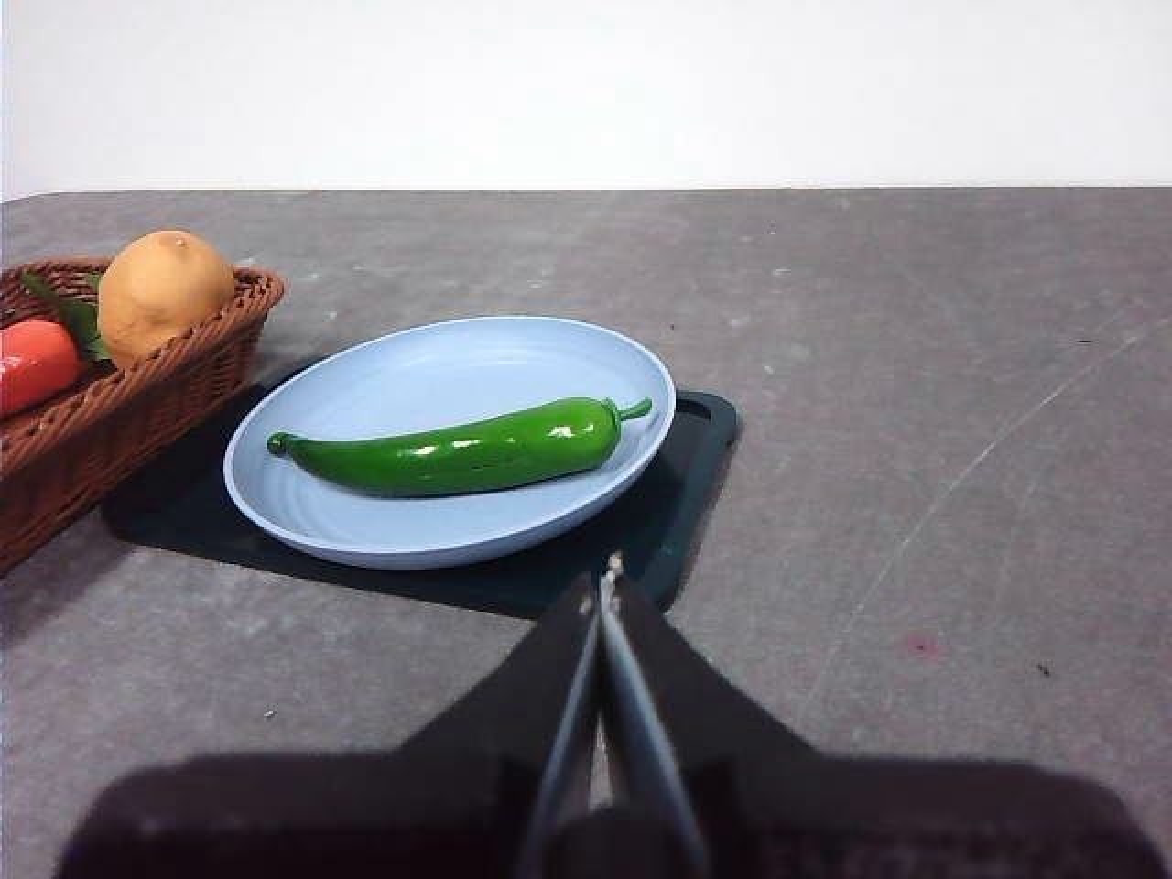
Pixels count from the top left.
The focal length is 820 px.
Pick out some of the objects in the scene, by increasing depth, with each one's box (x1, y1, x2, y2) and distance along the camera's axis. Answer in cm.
- brown wicker basket: [0, 258, 284, 575], 34.0 cm
- green chili pepper: [267, 397, 652, 496], 34.4 cm
- black tray: [101, 385, 738, 619], 37.7 cm
- orange round fruit: [97, 231, 234, 368], 39.4 cm
- red tomato: [0, 319, 82, 416], 42.9 cm
- light blue plate: [223, 317, 676, 570], 44.3 cm

